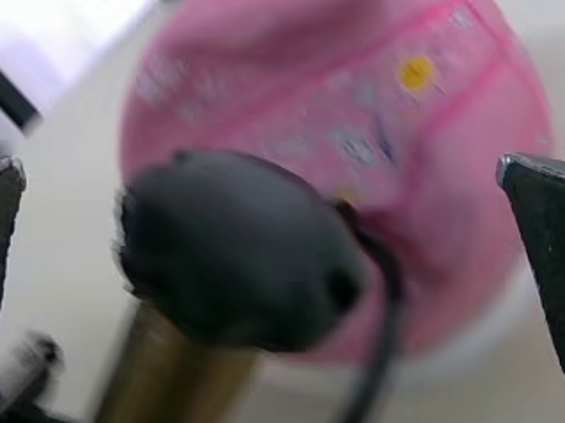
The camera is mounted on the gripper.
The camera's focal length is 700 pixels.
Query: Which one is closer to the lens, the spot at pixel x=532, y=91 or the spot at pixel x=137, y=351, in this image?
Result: the spot at pixel x=137, y=351
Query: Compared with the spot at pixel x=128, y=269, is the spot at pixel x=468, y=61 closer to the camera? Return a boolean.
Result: false
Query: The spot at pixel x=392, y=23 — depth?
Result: approx. 22.8 centimetres
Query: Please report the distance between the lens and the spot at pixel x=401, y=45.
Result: approx. 22.7 centimetres
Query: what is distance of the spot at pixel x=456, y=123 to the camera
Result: approx. 21.9 centimetres
